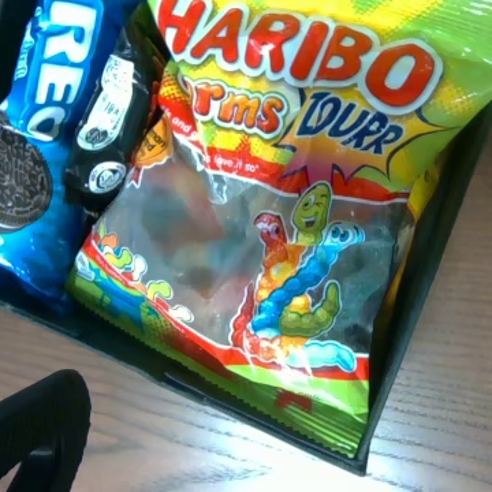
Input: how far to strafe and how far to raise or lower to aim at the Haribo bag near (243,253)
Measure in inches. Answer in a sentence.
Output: Relative to where the gripper currently aims, the Haribo bag near (243,253) lies 0.8 in left and 0.2 in up.
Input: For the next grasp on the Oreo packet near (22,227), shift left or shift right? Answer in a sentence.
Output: In the photo, the Oreo packet near (22,227) is found to the left of the gripper.
